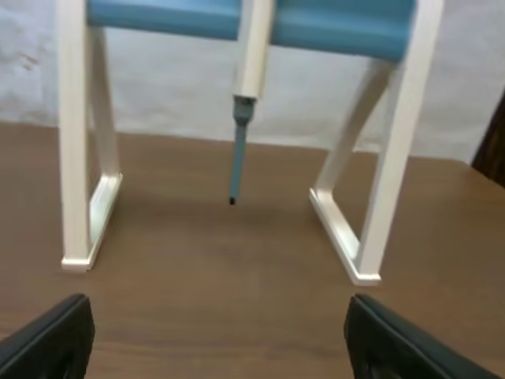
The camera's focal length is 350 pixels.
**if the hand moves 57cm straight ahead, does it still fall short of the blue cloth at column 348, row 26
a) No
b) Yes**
a

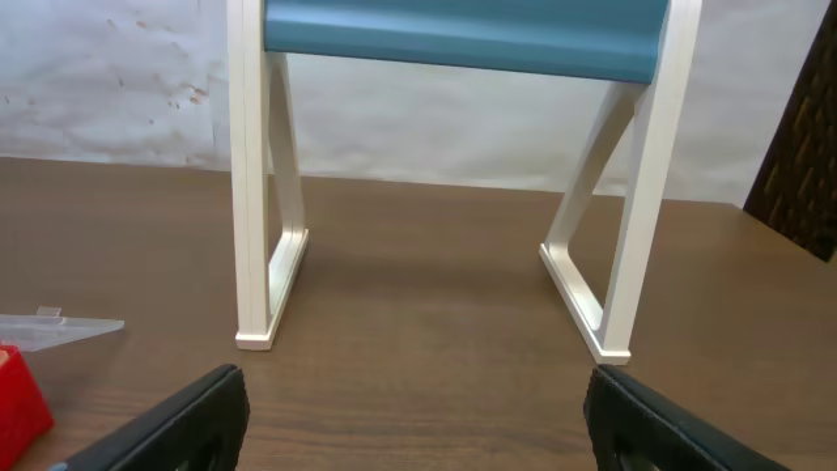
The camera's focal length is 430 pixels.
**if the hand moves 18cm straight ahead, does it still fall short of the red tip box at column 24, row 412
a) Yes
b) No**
b

